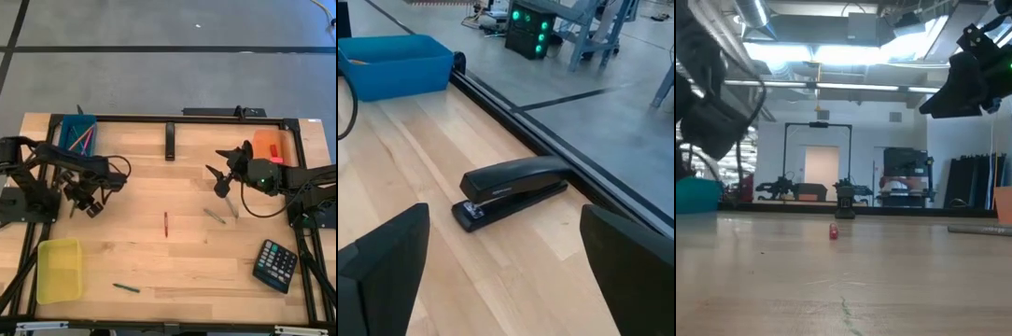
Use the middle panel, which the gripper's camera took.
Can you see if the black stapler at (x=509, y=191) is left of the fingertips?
No.
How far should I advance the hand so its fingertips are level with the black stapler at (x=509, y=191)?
About 20.2 cm.
